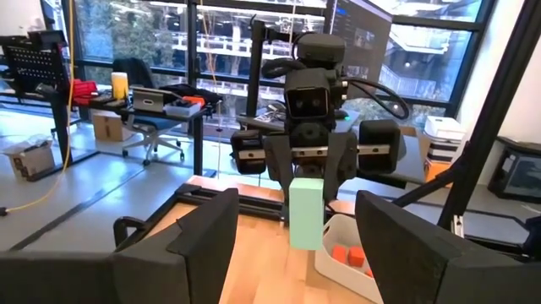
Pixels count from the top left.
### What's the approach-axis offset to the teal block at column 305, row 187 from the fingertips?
approx. 126 millimeters

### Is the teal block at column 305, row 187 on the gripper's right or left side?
right

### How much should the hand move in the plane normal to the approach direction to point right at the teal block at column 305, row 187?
right: 19 millimeters, down: 56 millimeters

